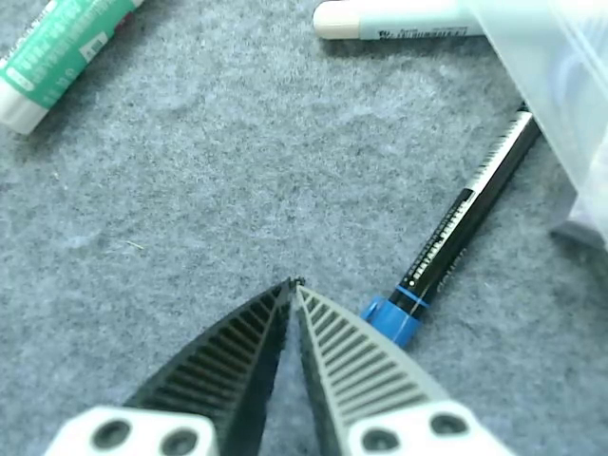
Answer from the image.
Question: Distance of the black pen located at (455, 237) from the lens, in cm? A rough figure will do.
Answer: Somewhere near 13 centimetres.

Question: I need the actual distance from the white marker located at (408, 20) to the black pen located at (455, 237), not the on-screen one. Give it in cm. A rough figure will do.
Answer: About 7 centimetres, straight-line.

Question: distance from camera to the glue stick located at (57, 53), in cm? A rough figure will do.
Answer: Looks like 14 centimetres.

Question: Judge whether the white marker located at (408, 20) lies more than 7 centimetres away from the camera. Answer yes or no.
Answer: yes

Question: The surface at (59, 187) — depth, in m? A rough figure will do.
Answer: It's roughly 0.15 metres from the lens.

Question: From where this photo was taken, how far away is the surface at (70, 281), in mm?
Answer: Depth: 142 millimetres.

